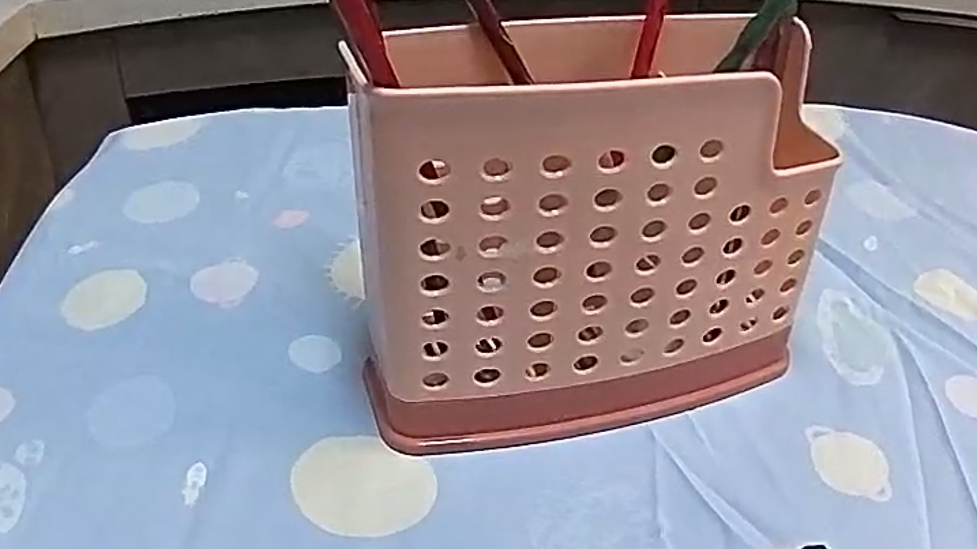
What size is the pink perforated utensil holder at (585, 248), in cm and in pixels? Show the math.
Real span ≈ 16.0 cm
Opposite edges: (587, 18), (612, 427)
Apparent span = √((612 - 587)² + (427 - 18)²) = 410 px
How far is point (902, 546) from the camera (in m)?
0.269
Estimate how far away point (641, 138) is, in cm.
25.6
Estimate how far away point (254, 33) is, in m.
0.774
